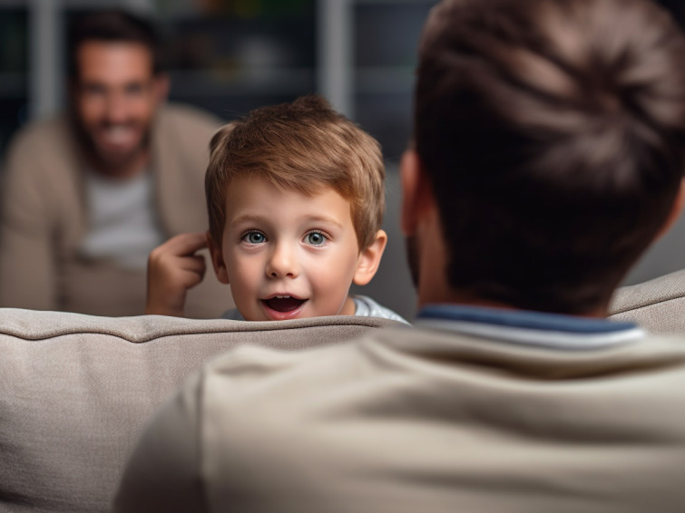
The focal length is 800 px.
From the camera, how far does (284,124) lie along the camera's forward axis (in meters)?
1.06

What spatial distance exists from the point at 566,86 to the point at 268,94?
13.1ft

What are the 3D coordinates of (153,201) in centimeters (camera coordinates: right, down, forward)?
(-58, -17, 248)

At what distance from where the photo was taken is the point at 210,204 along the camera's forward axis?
3.67 feet

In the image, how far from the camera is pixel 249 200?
1040mm

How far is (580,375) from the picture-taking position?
52cm

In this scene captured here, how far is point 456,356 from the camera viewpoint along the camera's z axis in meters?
0.52

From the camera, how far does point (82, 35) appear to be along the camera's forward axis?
258 centimetres

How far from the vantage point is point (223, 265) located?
44.3 inches

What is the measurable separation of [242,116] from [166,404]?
669 mm

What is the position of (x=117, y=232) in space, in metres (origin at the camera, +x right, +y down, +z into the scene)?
(-0.71, -0.08, 2.52)

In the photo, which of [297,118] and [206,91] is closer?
[297,118]

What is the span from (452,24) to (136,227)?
2.12m

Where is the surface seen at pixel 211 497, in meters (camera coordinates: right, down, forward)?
(-0.08, 0.15, 0.51)

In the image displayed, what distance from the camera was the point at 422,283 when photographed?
0.60m

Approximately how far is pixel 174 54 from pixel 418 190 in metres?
3.99

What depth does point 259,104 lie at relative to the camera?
4448 millimetres

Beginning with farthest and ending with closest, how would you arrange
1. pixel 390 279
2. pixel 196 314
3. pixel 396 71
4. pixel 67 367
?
pixel 396 71, pixel 390 279, pixel 196 314, pixel 67 367

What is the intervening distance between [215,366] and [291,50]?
397 cm

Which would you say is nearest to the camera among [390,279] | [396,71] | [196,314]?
[196,314]

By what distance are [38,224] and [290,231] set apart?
5.49 feet

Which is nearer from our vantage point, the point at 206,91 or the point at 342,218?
the point at 342,218
